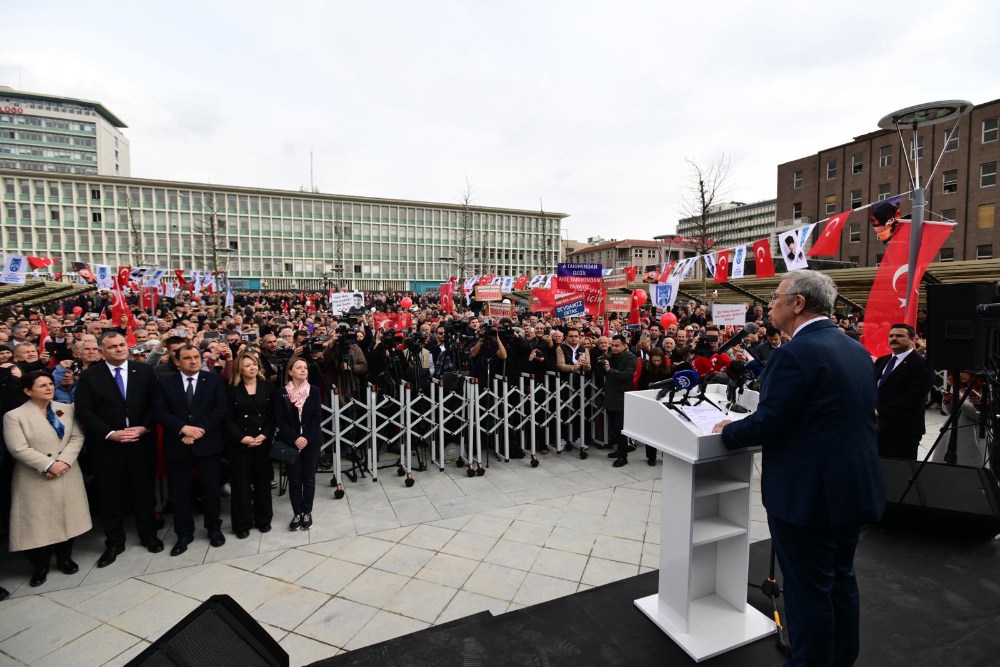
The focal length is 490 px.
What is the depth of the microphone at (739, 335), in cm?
314.1
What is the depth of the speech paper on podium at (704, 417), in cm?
312.1
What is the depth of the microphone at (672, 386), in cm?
312.5
